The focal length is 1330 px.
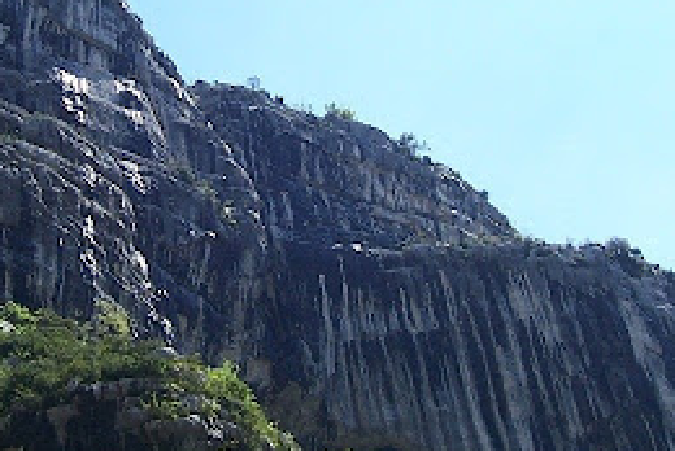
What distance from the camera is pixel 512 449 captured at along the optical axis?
7815 cm

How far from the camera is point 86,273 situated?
66318 mm

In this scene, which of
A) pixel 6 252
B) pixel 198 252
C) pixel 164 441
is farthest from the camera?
pixel 198 252

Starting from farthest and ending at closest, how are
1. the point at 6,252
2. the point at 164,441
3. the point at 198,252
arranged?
1. the point at 198,252
2. the point at 6,252
3. the point at 164,441

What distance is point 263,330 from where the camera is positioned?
78935 millimetres

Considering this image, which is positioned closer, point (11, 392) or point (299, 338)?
point (11, 392)

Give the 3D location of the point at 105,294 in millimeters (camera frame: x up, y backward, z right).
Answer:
(-3473, -66975, -11767)

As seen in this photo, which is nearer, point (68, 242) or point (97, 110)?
point (68, 242)

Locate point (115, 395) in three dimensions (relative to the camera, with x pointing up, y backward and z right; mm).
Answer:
(-6192, -48730, -8132)

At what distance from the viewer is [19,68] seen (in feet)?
252

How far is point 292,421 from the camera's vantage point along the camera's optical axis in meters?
77.9

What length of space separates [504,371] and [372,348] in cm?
807

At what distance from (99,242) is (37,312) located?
732 cm

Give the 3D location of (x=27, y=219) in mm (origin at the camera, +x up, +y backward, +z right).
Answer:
(299, -64503, -15246)

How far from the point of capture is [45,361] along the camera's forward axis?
51534 millimetres

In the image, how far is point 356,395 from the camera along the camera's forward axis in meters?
78.5

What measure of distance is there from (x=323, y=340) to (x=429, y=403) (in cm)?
718

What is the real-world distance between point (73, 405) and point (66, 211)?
2077 cm

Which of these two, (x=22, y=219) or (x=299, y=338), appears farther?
(x=299, y=338)

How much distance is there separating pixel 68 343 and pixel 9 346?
2.47 metres

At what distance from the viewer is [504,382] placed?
81.0 metres

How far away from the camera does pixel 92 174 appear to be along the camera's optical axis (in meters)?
71.5

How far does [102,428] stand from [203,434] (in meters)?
3.61
